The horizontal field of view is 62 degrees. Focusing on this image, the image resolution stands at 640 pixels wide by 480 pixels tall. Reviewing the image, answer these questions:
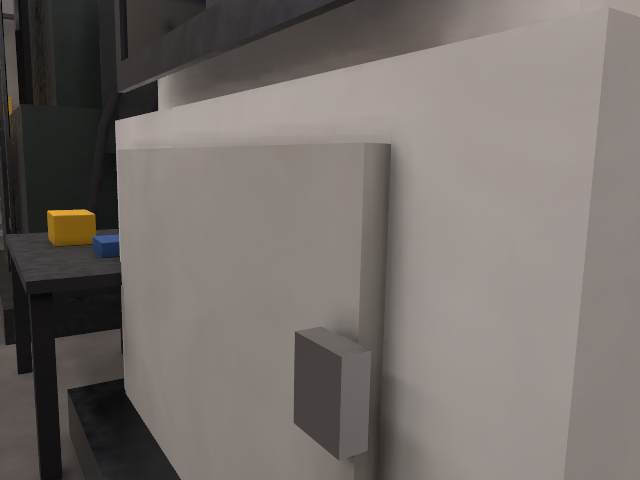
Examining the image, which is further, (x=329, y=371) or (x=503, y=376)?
(x=329, y=371)

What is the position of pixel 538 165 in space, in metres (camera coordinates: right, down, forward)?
(0.193, -0.066, 0.468)

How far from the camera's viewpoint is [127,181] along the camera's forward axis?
5.115 feet

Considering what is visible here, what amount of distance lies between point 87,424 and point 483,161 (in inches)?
63.96

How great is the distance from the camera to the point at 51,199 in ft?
9.84

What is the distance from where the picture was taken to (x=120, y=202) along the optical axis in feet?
5.42

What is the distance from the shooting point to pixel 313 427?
0.63 m

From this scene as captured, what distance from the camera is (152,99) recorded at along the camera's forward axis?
3108mm

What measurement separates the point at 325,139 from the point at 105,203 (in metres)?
2.73

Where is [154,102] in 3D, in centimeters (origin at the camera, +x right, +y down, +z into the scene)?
(-97.2, -80.8, 311.1)

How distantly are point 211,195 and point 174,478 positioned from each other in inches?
33.40

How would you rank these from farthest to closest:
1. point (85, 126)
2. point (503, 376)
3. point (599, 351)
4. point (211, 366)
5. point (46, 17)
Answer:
point (46, 17) > point (85, 126) > point (211, 366) > point (503, 376) > point (599, 351)

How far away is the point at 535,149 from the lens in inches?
18.50

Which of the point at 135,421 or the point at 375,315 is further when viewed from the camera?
the point at 135,421

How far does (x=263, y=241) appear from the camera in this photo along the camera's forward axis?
841 millimetres

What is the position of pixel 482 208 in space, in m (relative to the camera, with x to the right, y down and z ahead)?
(0.161, -0.031, 0.523)

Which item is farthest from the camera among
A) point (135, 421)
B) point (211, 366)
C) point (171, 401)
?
point (135, 421)

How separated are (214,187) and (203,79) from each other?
564mm

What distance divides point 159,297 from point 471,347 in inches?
38.88

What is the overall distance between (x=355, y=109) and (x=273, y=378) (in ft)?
1.43

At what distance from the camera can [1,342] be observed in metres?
2.93

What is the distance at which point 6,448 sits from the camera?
1.87m

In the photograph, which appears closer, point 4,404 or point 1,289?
point 4,404
